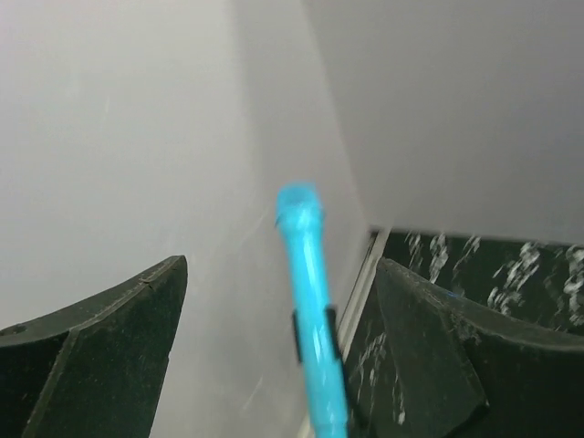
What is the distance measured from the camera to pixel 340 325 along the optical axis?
27.85 inches

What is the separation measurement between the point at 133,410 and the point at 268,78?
46.5 cm

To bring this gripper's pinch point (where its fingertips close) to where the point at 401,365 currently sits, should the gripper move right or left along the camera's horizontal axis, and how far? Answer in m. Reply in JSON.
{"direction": "right", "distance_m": 0.041}

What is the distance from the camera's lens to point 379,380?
1.973 feet

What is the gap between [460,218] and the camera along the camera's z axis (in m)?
0.730

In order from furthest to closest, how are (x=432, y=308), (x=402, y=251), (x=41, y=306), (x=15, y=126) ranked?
(x=402, y=251) > (x=41, y=306) > (x=15, y=126) > (x=432, y=308)

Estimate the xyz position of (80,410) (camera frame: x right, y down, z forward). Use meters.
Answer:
(-0.043, 0.039, 0.074)

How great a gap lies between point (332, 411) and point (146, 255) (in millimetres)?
219

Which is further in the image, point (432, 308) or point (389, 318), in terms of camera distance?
point (389, 318)

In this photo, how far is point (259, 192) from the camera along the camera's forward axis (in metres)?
0.491

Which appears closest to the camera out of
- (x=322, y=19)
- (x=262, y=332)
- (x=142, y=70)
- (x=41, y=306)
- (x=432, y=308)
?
(x=432, y=308)

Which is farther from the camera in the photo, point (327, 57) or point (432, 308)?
point (327, 57)

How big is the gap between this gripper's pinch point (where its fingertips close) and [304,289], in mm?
172

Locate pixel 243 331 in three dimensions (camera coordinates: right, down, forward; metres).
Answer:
(-0.056, 0.147, 0.478)

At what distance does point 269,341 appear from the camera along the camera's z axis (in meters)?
0.534

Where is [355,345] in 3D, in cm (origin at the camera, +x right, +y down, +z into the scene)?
(13.0, 22.9, 66.2)

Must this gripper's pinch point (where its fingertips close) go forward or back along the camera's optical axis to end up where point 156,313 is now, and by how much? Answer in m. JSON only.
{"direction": "back", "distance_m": 0.033}

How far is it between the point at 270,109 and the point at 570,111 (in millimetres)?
437

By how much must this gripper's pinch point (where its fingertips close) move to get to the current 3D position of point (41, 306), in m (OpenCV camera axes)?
(-0.186, 0.047, 0.123)

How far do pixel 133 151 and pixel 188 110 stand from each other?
0.082 m

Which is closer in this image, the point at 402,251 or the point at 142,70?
the point at 142,70

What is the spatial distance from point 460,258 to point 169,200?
1.957 ft

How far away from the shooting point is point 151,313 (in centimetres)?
11.2

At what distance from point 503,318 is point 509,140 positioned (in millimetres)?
608

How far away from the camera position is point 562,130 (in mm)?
536

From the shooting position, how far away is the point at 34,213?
265mm

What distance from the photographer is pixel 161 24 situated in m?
0.345
